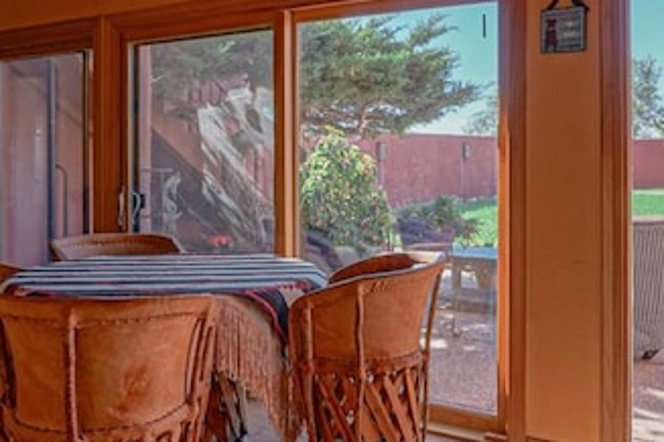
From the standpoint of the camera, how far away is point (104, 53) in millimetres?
4209

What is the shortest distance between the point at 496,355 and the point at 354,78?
1532 millimetres

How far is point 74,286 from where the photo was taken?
2395mm

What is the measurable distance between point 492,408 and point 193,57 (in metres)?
2.54

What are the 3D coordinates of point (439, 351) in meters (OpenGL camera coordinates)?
(0.54, -0.64, -3.36)

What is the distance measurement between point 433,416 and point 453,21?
1.85m

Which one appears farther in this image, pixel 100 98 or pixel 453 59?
pixel 100 98

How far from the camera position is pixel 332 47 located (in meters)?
3.48

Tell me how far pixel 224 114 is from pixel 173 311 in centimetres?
221

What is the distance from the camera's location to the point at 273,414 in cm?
248

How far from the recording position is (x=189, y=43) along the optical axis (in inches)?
157

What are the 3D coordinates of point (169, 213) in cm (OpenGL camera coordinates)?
(-99, 5, -423)

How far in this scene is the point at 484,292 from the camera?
3.15 metres

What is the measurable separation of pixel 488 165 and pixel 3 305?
79.3 inches

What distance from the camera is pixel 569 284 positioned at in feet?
8.87

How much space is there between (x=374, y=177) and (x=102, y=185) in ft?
6.01

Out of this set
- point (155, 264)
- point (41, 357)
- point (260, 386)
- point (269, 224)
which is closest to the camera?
point (41, 357)

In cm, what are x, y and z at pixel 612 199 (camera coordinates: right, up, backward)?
(110, 8, -259)

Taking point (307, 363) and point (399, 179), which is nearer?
point (307, 363)

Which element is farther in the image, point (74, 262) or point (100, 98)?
point (100, 98)

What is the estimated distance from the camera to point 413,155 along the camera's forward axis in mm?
3316

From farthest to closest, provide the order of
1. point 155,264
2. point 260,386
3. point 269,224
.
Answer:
point 269,224, point 155,264, point 260,386

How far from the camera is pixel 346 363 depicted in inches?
99.2
